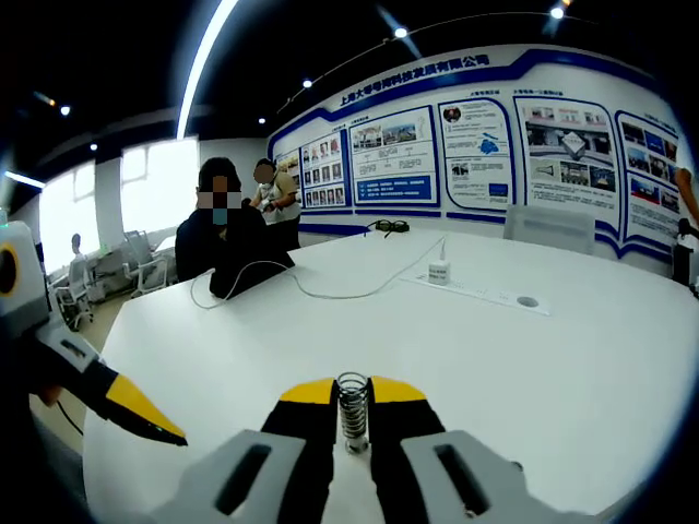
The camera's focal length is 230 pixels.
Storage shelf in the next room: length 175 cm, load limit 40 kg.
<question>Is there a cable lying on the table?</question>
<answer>Yes, a thin pale cable runs across the table.</answer>
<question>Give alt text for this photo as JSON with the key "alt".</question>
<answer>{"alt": "Wide-angle view from a gripper at a white table in an office, with people and display panels in the background"}</answer>
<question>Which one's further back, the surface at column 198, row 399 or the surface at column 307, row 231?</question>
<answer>That would be the surface at column 307, row 231.</answer>
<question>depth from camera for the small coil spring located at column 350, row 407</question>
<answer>Somewhere near 10.8 centimeters.</answer>
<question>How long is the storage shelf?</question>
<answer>175 cm</answer>
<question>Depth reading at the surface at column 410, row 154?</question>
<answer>Estimated at 211.8 centimeters.</answer>
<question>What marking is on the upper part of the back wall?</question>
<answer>It has a line of dark blue Chinese characters.</answer>
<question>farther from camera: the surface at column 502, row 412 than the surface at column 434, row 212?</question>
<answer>no</answer>
